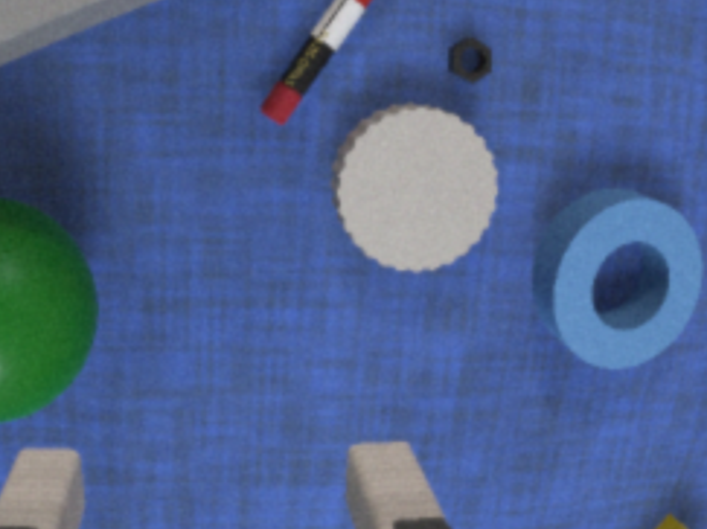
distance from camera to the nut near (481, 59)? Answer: It's about 0.249 m away.
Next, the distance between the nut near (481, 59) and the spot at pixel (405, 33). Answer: My estimate is 0.026 m.
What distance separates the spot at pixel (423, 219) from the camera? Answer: It's 0.248 m away.
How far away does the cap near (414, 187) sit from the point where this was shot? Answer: I'd estimate 0.245 m.
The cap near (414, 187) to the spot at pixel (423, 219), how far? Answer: Around 0.011 m, point to point.
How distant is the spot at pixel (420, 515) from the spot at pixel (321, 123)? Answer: Best guess: 0.176 m.
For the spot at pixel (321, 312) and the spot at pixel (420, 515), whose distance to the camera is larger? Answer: The spot at pixel (321, 312) is deeper.
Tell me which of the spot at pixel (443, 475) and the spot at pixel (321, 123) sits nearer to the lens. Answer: The spot at pixel (321, 123) is nearer the lens.
